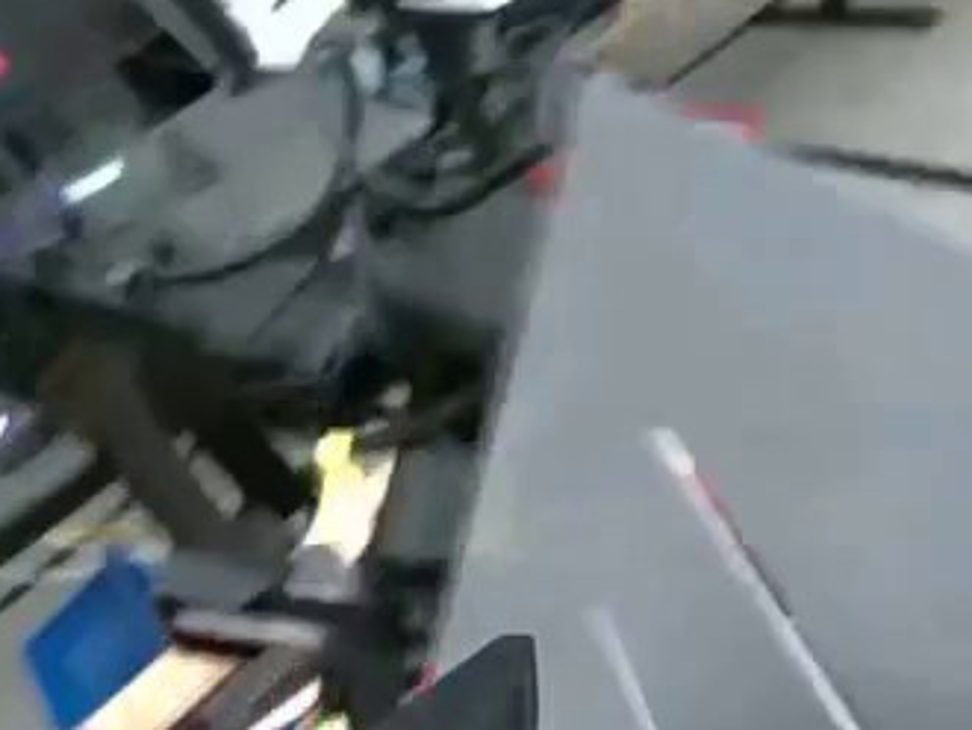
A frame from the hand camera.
how far to the grey divider from gripper tips in each direction
(Unit: centimetres) Use signs: + is left and down and forward.
(-1.5, -1.9, -2.8)
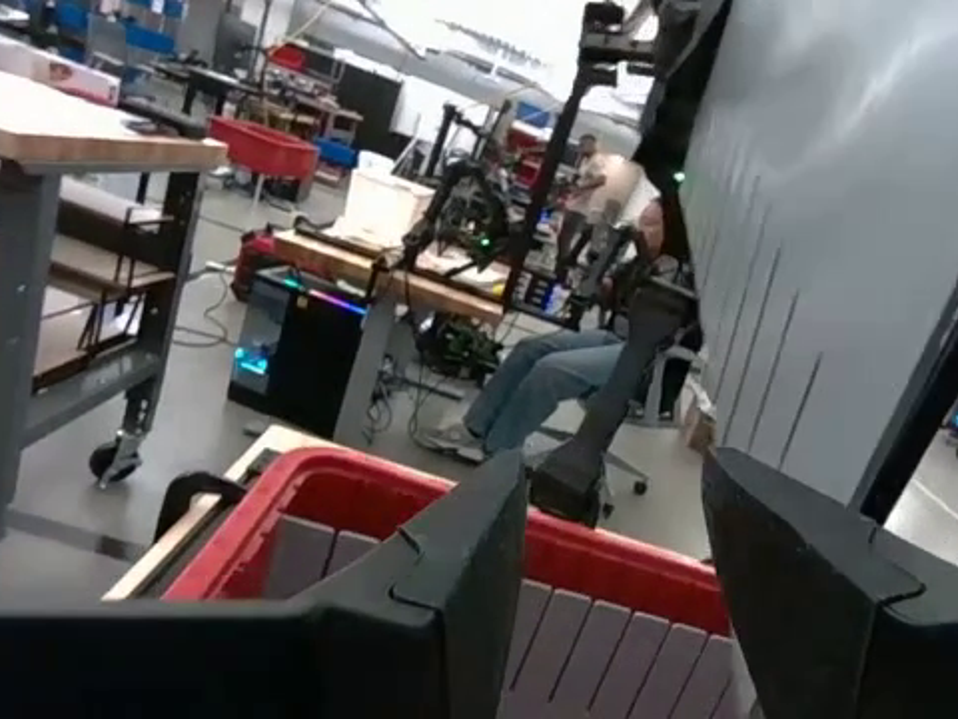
how far to the grey divider located at (647, 628) from gripper tips in each direction
(Unit: centimetres) Use signs: + is left and down and forward.
(-5.5, 30.4, 30.0)
